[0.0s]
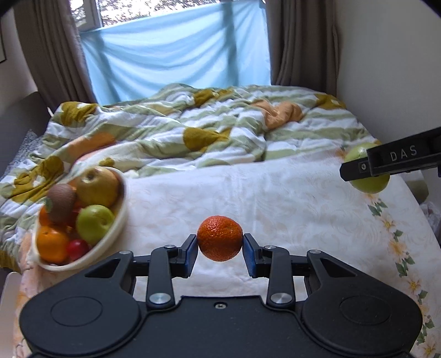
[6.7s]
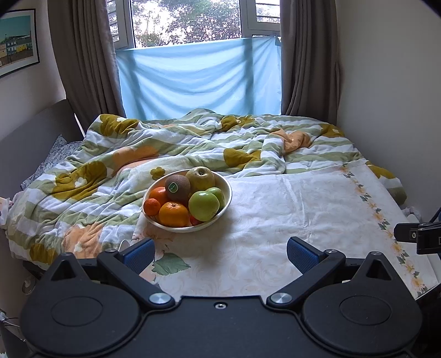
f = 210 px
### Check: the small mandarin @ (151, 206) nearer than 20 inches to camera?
yes

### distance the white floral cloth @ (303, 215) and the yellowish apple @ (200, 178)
Just about 9.3 inches.

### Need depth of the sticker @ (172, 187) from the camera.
15.7 inches or so.

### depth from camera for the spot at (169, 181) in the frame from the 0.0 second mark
Maybe 12.6 inches.

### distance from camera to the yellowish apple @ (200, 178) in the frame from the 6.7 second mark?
Around 17.3 inches.

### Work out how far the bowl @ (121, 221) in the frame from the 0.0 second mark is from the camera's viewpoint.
I'd estimate 9.3 inches.

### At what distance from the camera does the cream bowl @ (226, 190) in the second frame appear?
17.7 inches from the camera.

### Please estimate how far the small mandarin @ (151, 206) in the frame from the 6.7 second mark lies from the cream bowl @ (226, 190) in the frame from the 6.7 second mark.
Just about 6.5 inches.

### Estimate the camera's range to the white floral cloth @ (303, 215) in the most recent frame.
Estimated at 16.3 inches.

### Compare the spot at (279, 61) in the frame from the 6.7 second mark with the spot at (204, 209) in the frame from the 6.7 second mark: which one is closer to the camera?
The spot at (204, 209) in the frame from the 6.7 second mark sits closer.

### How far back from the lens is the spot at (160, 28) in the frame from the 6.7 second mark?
Somewhere near 45.3 inches.

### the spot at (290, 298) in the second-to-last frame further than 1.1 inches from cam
yes

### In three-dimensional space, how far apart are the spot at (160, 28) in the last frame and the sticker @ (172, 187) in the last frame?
Best guess: 59.3 inches.

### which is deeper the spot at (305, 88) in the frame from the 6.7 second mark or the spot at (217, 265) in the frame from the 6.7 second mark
The spot at (305, 88) in the frame from the 6.7 second mark is farther.

